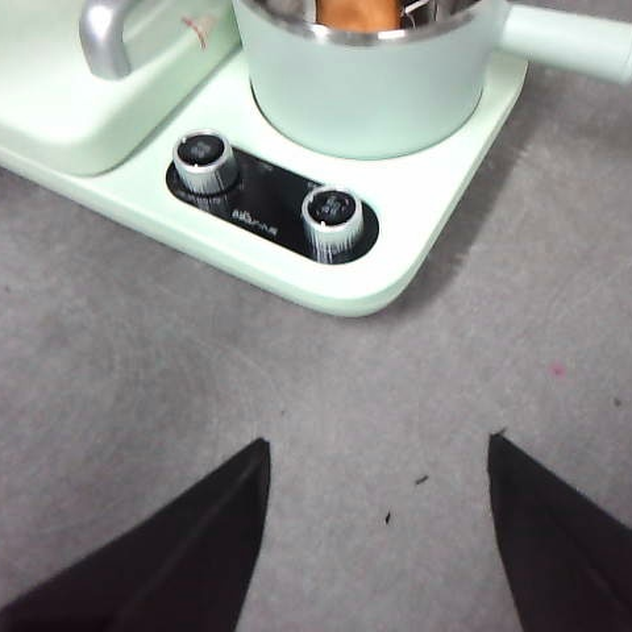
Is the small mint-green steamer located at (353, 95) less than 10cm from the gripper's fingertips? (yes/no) no
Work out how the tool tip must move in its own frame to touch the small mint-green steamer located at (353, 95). 1.3cm to the left, 6.6cm up, 23.9cm forward
